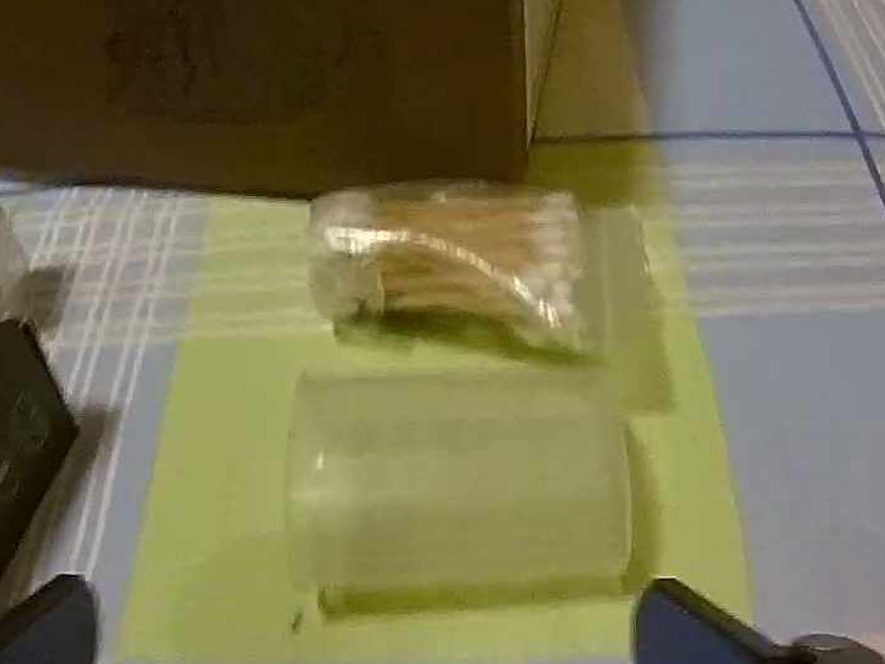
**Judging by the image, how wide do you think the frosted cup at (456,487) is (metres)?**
0.075 metres

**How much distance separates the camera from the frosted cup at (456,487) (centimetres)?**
19.7 centimetres

